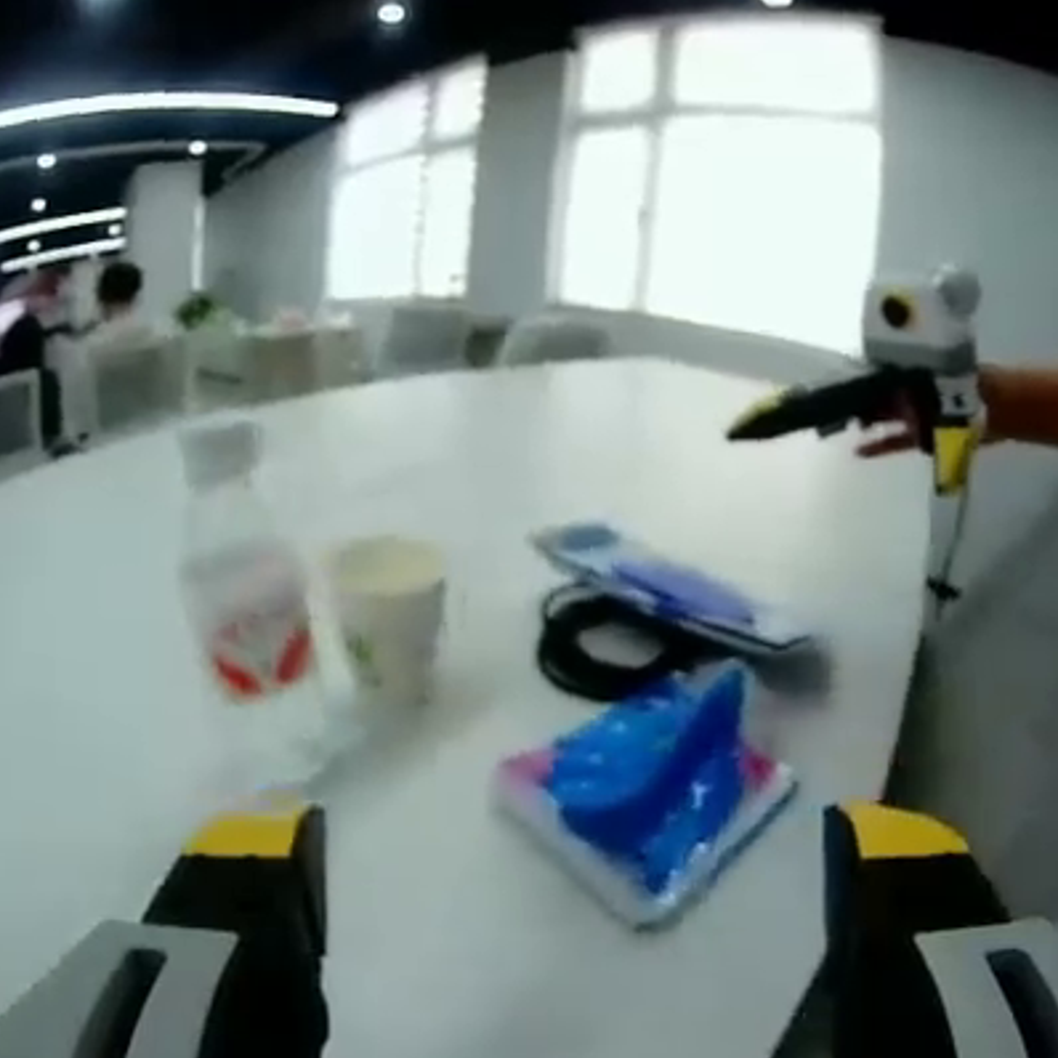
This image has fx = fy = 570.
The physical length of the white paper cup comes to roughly 4 inches.
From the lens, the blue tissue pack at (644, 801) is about 9 inches away.
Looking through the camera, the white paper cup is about 11 inches away.
